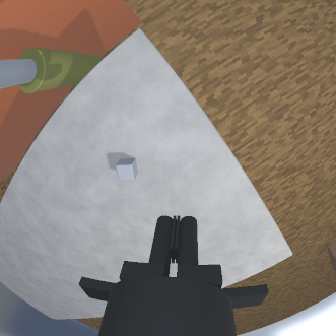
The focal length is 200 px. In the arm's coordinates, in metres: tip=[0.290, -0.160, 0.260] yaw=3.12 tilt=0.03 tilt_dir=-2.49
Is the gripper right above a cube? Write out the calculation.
Cube: at (127, 170)
Spot straight below the gripper: (182, 134)
Error right in the image ≈ -0.095 m
Error up in the image ≈ -0.052 m
Image right, in the arm's axes = (cos(yaw), sin(yaw)) = (cos(3.12), sin(3.12)) = (-1.000, 0.022)
Image up, in the arm's axes = (-sin(yaw), cos(yaw)) = (-0.022, -1.000)
Move = error right × image right + error up × image up = -0.095 × (-1.000, 0.022) + (-0.052) × (-0.022, -1.000) = (0.096, 0.050) m
Target = tip + move = (0.290, -0.160) + (0.096, 0.050) = (0.386, -0.110) m
Length of the move = √(0.096² + 0.050²) = 0.108 m
Lined up (within 0.02 m)? 0.108 ≥ 0.02, so no
